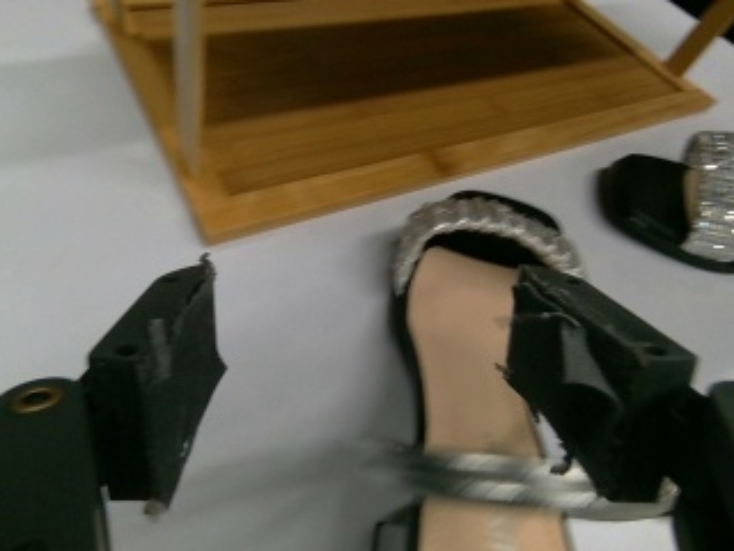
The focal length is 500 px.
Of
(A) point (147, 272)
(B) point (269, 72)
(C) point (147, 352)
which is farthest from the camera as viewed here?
(B) point (269, 72)

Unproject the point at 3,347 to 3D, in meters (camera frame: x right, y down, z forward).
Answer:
(-0.146, 0.029, 0.186)

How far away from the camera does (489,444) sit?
180 mm

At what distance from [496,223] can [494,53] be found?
255 mm

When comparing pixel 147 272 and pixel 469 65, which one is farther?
pixel 469 65

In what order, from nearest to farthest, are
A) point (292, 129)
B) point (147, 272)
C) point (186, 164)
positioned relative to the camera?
point (147, 272) → point (186, 164) → point (292, 129)

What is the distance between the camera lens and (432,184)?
308 millimetres

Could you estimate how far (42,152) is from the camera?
0.245 metres

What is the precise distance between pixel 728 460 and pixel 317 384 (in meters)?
0.170

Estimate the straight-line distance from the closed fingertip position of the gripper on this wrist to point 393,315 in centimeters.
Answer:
13.7

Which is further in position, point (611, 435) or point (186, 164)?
point (186, 164)

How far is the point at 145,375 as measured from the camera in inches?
2.62

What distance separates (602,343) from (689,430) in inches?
0.63

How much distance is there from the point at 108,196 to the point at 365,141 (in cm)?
15.6

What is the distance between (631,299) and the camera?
30.3 centimetres

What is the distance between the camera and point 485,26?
460mm

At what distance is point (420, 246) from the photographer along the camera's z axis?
0.247 m

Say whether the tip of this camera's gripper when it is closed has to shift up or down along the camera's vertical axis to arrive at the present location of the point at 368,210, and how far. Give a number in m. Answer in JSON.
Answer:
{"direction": "up", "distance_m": 0.044}

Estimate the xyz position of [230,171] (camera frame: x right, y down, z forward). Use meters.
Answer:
(-0.075, -0.057, 0.267)

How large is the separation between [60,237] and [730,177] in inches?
14.99

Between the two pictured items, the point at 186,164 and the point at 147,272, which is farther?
the point at 186,164

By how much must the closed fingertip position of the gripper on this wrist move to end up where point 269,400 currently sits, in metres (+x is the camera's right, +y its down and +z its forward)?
(-0.042, 0.046, 0.094)

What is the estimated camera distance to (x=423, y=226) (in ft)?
0.799

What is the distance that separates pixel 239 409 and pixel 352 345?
0.060 m

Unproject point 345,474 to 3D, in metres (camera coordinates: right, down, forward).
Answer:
(-0.009, 0.080, 0.199)

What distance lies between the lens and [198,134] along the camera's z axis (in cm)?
22.9

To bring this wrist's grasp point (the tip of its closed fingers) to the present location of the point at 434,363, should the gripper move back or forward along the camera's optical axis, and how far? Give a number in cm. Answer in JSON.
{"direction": "forward", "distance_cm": 9.4}
